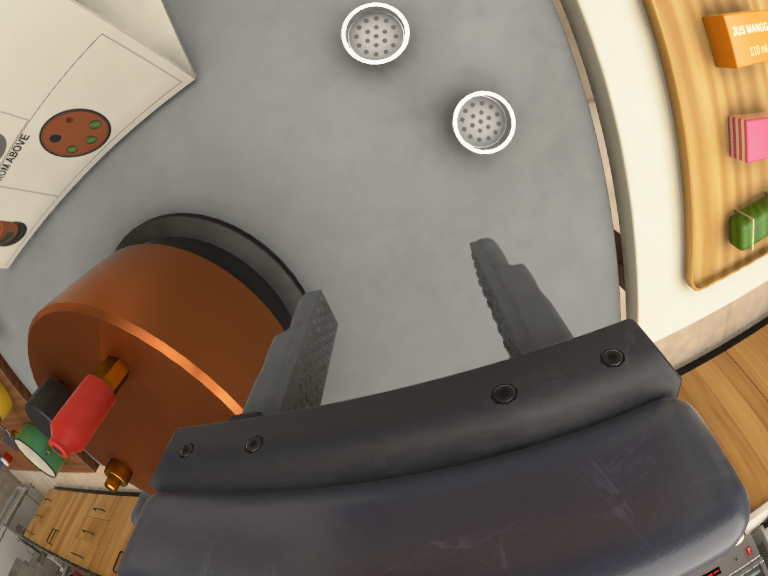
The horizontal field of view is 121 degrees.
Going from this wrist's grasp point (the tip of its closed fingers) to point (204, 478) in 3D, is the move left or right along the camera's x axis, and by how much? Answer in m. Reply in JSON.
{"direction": "left", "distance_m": 0.044}

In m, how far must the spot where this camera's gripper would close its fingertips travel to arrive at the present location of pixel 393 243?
0.15

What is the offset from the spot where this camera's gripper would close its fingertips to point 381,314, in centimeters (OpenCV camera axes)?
(-0.9, 2.6, 18.2)

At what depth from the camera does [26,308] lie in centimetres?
35.9

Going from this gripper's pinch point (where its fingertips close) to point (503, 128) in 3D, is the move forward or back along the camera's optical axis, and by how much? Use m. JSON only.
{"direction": "forward", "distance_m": 0.082}

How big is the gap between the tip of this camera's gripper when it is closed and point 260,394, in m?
0.08

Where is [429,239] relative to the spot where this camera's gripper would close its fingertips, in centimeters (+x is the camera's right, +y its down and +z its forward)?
(3.1, -3.9, 14.5)

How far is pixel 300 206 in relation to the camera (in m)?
0.29

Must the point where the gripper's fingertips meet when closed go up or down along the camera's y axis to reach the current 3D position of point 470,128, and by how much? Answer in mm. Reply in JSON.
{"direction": "up", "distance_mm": 114}

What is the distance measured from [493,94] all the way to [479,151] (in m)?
0.04

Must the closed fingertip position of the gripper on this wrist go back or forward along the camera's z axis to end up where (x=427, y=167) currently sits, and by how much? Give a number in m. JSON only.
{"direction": "forward", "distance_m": 0.115}

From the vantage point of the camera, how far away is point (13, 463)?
0.69m

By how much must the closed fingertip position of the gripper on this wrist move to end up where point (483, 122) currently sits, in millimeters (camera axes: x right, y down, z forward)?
(65, -118, 81)

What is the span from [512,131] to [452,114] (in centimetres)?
4.4

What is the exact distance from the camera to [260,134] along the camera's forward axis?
26.0 centimetres

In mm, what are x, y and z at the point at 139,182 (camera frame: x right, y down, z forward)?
(-228, -98, 277)

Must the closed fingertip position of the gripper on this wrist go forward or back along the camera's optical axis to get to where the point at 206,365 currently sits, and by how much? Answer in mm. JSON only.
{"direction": "forward", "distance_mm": 36}

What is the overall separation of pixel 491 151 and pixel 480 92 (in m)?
0.04

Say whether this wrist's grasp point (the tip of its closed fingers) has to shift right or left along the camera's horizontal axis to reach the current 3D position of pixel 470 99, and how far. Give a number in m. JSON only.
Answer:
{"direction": "right", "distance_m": 0.054}

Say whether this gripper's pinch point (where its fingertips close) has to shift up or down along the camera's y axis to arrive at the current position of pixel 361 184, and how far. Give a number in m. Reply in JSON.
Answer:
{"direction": "up", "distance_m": 0.081}
